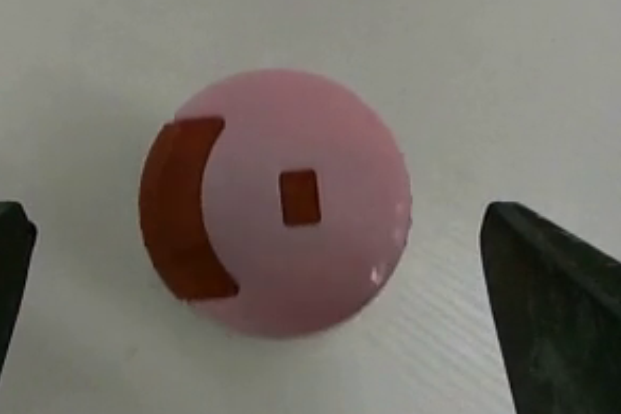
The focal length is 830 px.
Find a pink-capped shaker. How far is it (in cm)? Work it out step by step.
Pixel: (277, 207)
Endpoints: (139, 204), (411, 204)
Apparent span = 411 - 139 = 272 px
Actual span ≈ 4.6 cm
Distance = focal length · actual span / apparent span = 830 · 4.6 / 272 = 14.0 cm
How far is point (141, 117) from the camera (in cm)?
25.1
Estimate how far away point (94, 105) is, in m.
0.251
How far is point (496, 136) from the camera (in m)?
0.252
